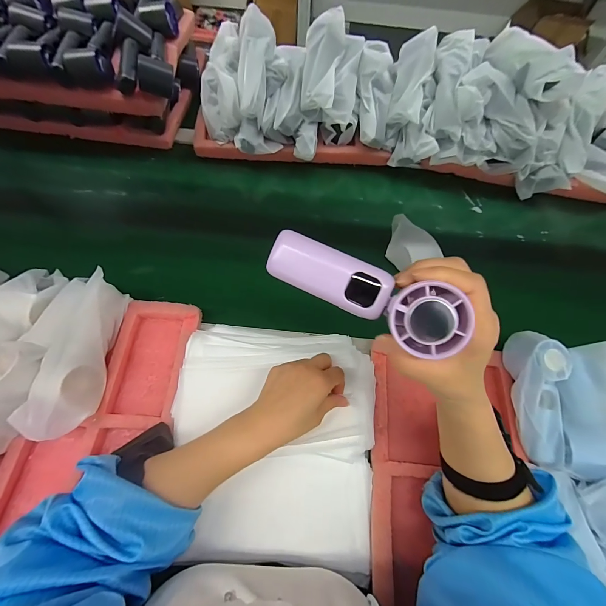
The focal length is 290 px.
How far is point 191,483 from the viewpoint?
0.940 feet

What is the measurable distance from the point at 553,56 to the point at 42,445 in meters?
0.949

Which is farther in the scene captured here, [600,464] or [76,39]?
[76,39]

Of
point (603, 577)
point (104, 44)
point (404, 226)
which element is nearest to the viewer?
point (603, 577)

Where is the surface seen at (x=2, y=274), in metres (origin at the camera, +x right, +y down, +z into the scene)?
(-0.433, -0.042, 0.421)

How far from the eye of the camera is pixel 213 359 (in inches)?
15.34

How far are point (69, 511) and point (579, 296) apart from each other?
0.879 m

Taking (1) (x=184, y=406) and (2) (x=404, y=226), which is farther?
(2) (x=404, y=226)

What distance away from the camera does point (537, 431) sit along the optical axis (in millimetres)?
370

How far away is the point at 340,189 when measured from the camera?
71.0 centimetres

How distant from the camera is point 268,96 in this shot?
0.585 metres

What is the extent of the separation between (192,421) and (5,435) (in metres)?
0.215

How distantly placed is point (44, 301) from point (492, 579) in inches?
22.28

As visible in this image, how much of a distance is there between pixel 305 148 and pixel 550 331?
66.2 cm

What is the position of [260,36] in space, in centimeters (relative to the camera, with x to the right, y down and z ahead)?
(-7.8, -49.2, 53.9)

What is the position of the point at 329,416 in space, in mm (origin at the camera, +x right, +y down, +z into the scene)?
(34, 147, 376)

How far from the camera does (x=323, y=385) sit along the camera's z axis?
12.82 inches

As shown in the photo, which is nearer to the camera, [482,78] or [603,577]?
[603,577]

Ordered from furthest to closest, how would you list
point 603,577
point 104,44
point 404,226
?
point 104,44, point 404,226, point 603,577

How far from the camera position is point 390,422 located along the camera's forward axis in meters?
0.400

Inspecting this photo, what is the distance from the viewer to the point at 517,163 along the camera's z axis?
55.7 cm

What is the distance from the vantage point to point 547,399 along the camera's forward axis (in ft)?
1.264

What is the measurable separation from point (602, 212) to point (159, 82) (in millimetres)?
935
